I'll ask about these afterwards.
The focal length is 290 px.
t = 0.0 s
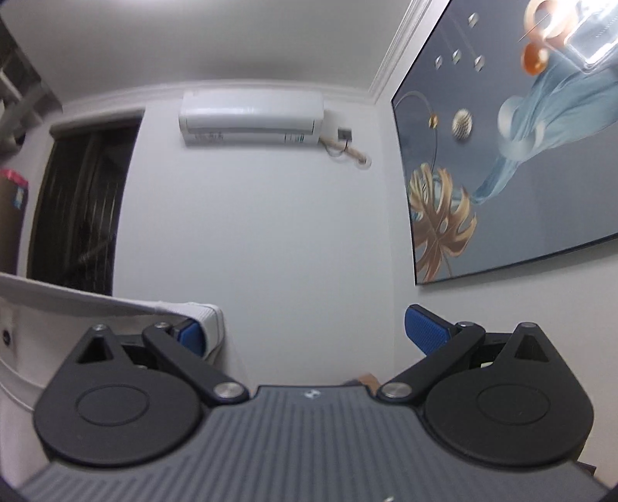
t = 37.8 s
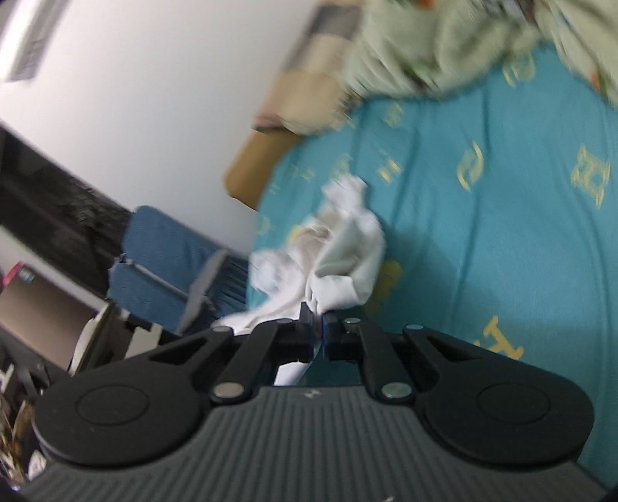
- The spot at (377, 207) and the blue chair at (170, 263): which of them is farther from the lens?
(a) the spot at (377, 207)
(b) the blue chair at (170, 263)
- b
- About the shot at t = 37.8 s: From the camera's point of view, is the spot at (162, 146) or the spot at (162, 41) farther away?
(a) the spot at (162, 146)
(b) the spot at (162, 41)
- a
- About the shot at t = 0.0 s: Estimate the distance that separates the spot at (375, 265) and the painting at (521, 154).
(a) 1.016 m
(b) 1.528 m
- a
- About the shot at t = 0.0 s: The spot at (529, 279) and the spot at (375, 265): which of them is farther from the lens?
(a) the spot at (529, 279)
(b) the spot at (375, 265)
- b
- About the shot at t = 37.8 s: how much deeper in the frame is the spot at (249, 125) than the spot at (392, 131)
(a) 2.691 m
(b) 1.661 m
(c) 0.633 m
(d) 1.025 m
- c
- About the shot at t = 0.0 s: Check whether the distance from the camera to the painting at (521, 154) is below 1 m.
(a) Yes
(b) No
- a
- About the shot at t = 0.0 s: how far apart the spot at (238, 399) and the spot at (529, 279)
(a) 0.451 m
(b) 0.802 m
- b
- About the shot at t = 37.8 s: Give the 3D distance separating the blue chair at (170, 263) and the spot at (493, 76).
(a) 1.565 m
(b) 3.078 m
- a
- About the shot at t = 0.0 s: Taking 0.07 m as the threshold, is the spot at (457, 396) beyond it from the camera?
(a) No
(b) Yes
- a
